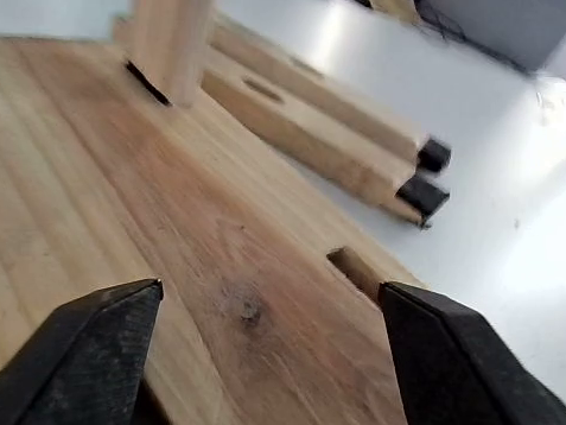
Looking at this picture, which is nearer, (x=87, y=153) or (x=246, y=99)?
(x=87, y=153)

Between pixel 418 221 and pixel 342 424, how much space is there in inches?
6.31

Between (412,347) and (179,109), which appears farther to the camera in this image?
(179,109)

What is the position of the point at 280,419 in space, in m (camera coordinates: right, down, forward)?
(-0.001, 0.053, 0.086)

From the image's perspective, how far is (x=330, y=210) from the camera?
0.16 metres

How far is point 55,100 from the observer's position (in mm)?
153

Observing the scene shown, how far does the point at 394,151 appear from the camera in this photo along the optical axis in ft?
0.94

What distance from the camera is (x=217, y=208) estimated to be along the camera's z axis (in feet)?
0.45

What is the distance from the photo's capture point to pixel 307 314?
4.47 inches

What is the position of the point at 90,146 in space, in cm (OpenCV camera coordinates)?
(-7.3, -2.4, 14.0)

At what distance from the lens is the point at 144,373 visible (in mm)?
84

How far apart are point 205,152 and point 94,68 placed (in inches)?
2.90

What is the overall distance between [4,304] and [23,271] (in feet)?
0.04

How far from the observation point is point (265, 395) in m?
0.09

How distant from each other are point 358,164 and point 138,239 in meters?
0.15

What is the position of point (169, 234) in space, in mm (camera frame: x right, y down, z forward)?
(-38, 8, 121)

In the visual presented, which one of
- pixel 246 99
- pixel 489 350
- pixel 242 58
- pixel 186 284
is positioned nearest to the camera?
pixel 489 350

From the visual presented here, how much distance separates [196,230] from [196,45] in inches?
4.00

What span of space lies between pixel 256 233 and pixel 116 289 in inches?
2.45

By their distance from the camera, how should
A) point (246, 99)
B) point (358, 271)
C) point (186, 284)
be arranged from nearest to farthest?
point (186, 284) < point (358, 271) < point (246, 99)

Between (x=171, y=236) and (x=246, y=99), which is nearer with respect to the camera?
(x=171, y=236)

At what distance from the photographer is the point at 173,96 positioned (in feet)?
0.61

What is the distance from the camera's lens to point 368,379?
10.2cm
